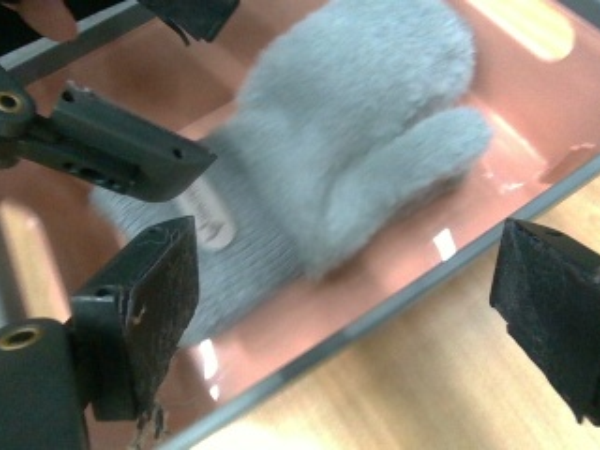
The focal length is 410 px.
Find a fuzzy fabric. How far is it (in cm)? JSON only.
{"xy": [347, 135], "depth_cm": 18.1}
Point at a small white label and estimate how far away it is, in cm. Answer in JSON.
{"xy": [201, 205], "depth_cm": 17.1}
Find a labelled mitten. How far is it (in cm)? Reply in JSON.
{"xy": [248, 261], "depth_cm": 16.7}
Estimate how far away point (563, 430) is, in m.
0.18
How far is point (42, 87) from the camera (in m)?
0.20
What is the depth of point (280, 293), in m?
0.22
